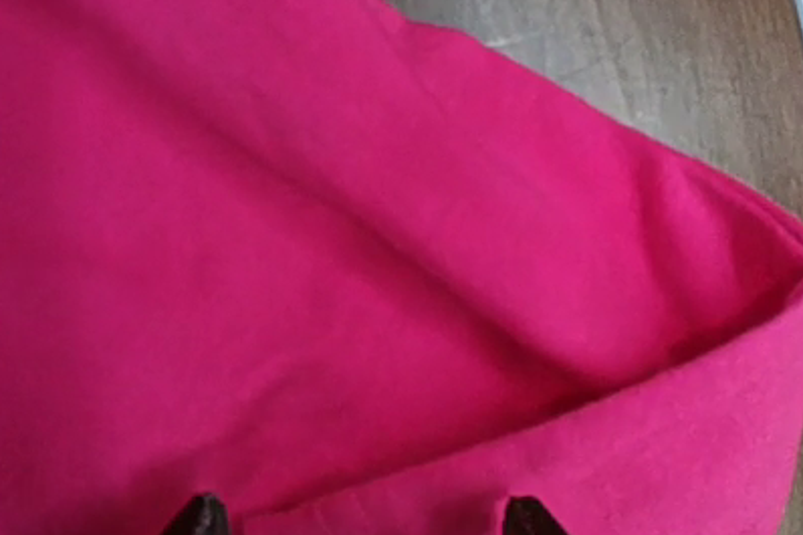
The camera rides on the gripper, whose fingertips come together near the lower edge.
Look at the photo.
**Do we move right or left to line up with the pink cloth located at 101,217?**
left

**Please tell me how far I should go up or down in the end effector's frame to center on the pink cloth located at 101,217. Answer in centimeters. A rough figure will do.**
up 3

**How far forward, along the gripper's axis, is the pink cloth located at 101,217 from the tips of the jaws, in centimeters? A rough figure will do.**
4

